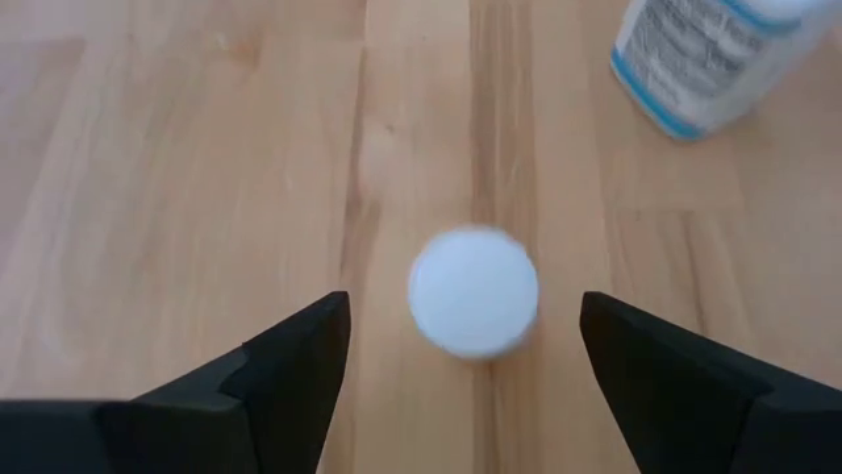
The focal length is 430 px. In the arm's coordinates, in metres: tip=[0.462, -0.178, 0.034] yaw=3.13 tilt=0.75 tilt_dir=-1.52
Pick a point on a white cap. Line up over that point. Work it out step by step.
White cap: at (472, 290)
Spot straight below the gripper: (464, 316)
Error right in the image ≈ 0.001 m
Error up in the image ≈ -0.002 m
Image right, in the arm's axes = (cos(yaw), sin(yaw)) = (cos(3.13), sin(3.13)) = (-1.000, 0.012)
Image up, in the arm's axes = (-sin(yaw), cos(yaw)) = (-0.012, -1.000)
Move = error right × image right + error up × image up = 0.001 × (-1.000, 0.012) + (-0.002) × (-0.012, -1.000) = (-0.001, 0.002) m
Goal = tip + move = (0.462, -0.178) + (-0.001, 0.002) = (0.461, -0.176) m
Length of the move = √((-0.001)² + 0.002²) = 0.002 m
Lined up before moving (within 0.02 m)? 0.002 < 0.02, so yes
